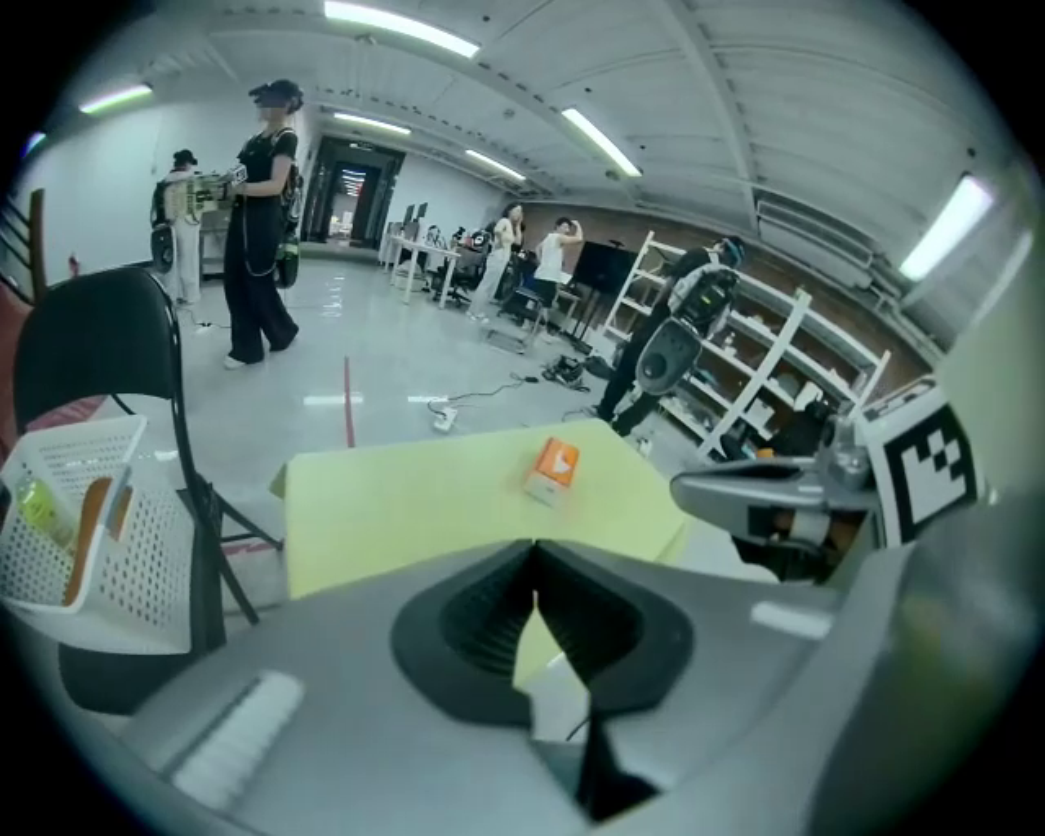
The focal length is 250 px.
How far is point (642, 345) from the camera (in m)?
1.468
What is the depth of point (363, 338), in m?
1.666
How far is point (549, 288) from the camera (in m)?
3.141
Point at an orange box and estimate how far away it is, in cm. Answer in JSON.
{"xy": [549, 480], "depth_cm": 50.5}
